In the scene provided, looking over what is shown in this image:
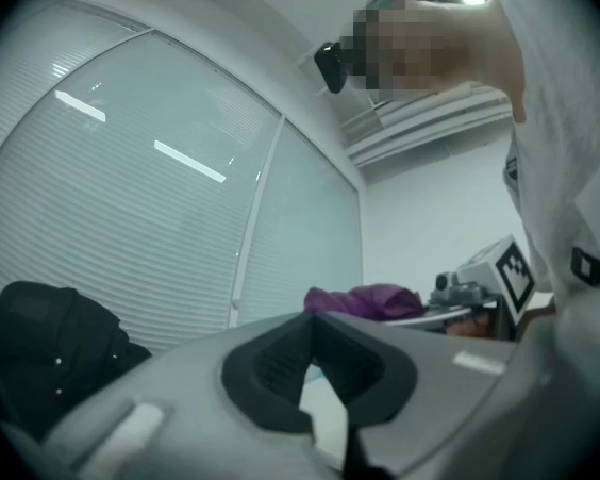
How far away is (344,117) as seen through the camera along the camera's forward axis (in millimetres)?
1785

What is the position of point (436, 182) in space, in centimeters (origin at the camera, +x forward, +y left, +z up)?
(131.9, -145.1, 60.2)

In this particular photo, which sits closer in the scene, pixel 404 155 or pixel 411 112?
pixel 411 112

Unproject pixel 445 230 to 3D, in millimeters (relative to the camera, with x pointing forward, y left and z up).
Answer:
(1136, -1305, 74)

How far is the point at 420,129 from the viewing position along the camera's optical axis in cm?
120.7

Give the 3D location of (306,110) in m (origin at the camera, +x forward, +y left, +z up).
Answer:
(1.261, -0.057, 1.235)

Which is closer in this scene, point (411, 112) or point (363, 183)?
point (411, 112)

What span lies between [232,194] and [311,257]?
561 mm

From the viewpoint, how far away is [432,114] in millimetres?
1011

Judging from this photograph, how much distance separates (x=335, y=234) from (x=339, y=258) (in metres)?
0.180

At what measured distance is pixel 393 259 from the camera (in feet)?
4.488

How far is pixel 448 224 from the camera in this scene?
1130 mm

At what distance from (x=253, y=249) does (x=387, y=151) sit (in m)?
1.779

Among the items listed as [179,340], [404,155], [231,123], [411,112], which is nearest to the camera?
[179,340]

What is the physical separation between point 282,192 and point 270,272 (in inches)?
17.91

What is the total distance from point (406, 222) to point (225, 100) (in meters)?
1.777

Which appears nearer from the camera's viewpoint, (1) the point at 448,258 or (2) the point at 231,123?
(2) the point at 231,123

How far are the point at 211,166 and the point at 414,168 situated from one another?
6.750ft

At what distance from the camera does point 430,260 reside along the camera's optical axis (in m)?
1.148

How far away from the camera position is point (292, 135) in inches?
41.11

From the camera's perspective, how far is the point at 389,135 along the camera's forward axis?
1355 millimetres

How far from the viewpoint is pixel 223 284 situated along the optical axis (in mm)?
585

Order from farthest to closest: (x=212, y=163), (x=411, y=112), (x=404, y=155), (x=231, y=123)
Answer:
(x=404, y=155), (x=411, y=112), (x=231, y=123), (x=212, y=163)
